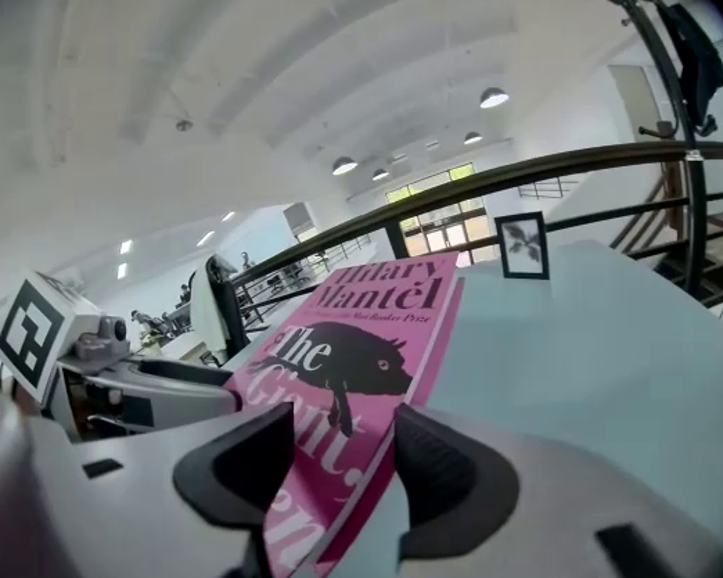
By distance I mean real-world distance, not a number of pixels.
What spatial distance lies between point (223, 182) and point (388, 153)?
4595 millimetres

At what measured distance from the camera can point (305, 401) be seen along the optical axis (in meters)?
0.11

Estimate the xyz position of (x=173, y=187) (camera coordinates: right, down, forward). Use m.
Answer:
(-3.001, -1.717, 2.454)

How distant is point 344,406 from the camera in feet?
0.33

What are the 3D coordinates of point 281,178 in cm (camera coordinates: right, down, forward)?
(-187.3, -270.9, 451.2)

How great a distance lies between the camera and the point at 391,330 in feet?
0.41

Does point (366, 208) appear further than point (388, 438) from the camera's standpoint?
Yes

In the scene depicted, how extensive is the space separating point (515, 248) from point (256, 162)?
5.04 m

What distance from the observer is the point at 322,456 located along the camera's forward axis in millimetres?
83

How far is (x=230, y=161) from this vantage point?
329.8cm

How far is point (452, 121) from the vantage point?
4560 mm

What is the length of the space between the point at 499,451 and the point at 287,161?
5.85 m

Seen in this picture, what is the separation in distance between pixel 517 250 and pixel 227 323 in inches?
45.79

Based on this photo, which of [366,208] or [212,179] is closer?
[212,179]

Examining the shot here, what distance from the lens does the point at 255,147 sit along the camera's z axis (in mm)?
3705

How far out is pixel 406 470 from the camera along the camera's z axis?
2.81 inches

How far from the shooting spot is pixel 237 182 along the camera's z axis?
11.598ft

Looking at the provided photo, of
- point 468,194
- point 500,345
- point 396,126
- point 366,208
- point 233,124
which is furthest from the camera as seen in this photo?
point 366,208

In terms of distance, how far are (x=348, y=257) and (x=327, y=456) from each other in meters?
6.70

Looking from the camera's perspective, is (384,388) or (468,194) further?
(468,194)

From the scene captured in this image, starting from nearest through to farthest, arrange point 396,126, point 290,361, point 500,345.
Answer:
point 290,361 → point 500,345 → point 396,126

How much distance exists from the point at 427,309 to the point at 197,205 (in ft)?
13.94

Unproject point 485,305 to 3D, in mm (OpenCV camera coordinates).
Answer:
(265, 33, 415)
